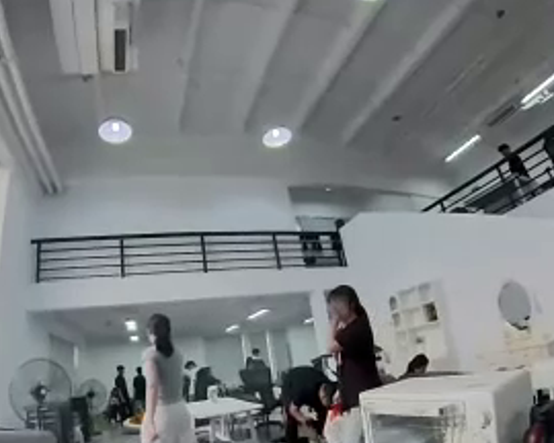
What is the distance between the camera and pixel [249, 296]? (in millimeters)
about 5310 millimeters
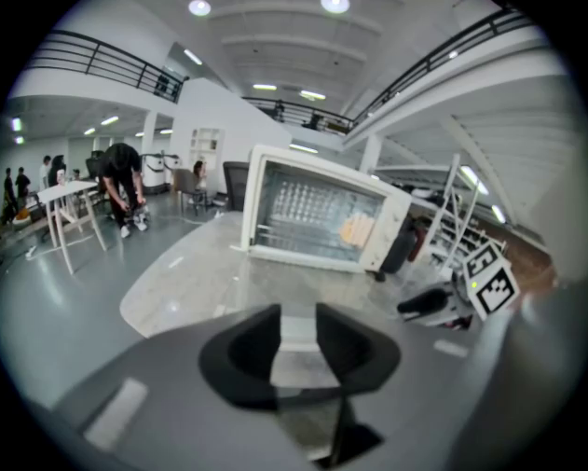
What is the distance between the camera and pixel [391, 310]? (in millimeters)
about 279 millimeters
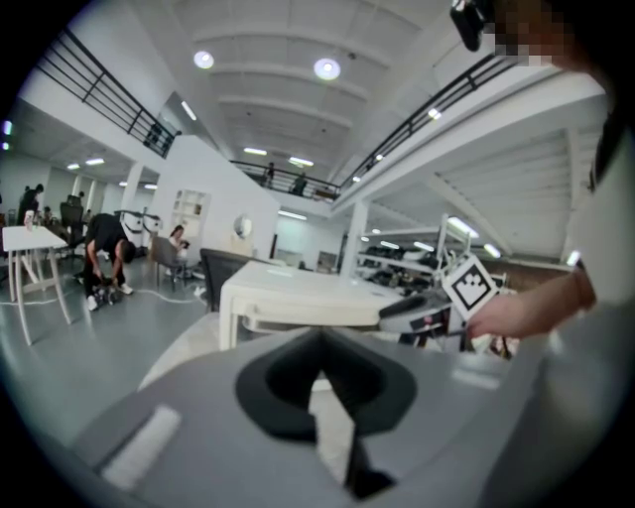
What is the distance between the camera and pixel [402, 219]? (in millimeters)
about 3738 millimeters
